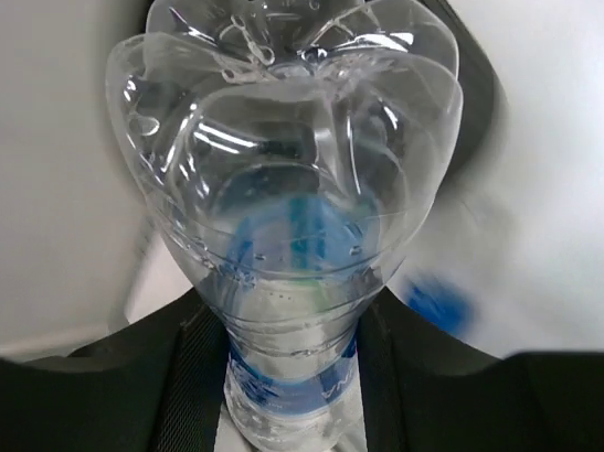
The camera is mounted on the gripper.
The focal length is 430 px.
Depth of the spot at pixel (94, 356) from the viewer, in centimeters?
7.3 centimeters

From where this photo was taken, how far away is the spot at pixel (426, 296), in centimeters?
46.9 centimeters

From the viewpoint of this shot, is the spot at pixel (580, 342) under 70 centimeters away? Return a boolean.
True

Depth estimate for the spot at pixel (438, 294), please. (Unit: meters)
0.460 meters

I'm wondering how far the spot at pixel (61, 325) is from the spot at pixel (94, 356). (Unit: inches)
32.9 inches

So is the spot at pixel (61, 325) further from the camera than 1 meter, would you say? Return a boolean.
False

